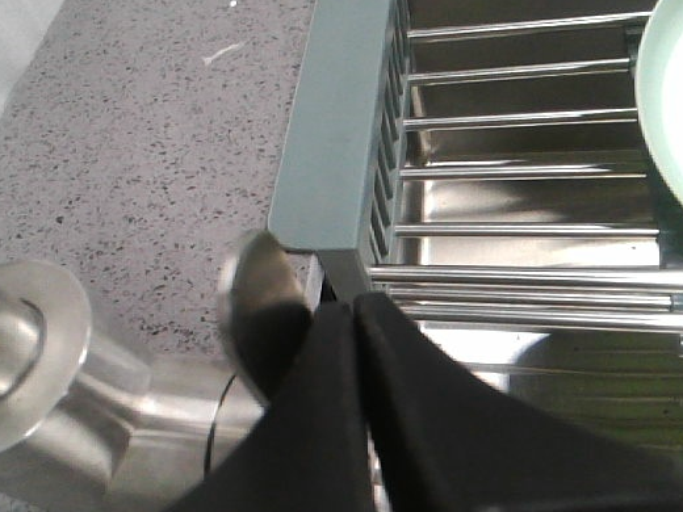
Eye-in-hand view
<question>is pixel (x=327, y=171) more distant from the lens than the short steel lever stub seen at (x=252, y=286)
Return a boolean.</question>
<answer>True</answer>
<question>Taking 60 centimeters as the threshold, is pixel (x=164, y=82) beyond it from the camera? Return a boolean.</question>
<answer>False</answer>
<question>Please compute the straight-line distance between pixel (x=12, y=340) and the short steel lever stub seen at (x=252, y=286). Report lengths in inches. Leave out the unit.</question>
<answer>2.1</answer>
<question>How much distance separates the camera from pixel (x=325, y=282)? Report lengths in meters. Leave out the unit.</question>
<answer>0.240</answer>
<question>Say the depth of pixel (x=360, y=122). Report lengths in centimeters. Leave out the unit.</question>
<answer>24.0</answer>
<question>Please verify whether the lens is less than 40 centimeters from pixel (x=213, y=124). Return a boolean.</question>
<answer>True</answer>
